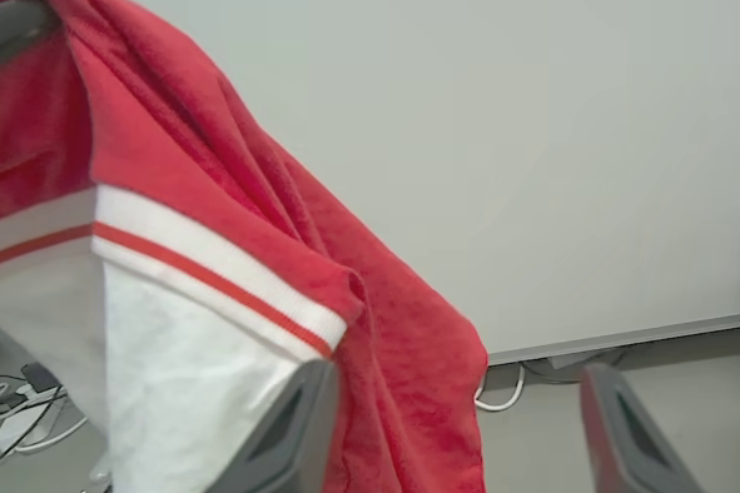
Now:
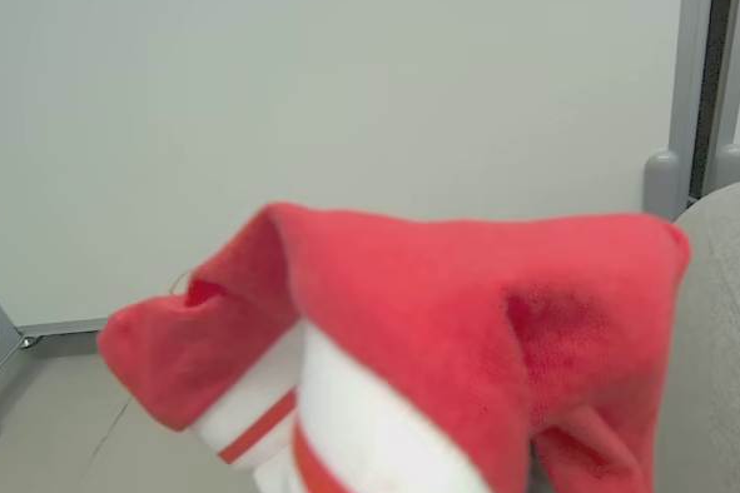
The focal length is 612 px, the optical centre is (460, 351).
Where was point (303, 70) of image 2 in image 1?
[416, 152]
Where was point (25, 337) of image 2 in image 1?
hidden
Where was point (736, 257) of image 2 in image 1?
out of view
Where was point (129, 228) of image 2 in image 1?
hidden
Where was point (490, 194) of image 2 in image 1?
[593, 250]
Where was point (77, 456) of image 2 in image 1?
out of view
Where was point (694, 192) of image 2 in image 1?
out of view
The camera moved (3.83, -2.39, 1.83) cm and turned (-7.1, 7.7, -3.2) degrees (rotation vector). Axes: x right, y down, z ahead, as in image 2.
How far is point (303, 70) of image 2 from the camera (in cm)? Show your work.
Match in image 1: (416, 152)
Lens distortion: small
With the camera's turn undone = (416, 152) rotated by (7.1, -7.7, 3.2) degrees = (342, 55)
Shift in x = 342 - 303 = 39 px
Pixels from centre = 342 - 460 = -118 px
Depth = (focal length · move right - pixels from centre · move ahead) / shift = (612 · 3.83 - (-118) · 1.83) / 39 = (2343.96 - (-215.94)) / 39 = 2559.9 / 39 = 65.6 cm
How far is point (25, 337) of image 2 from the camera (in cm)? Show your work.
Match in image 1: hidden, so can't triangulate
Depth by eye ≈ 92.4 cm
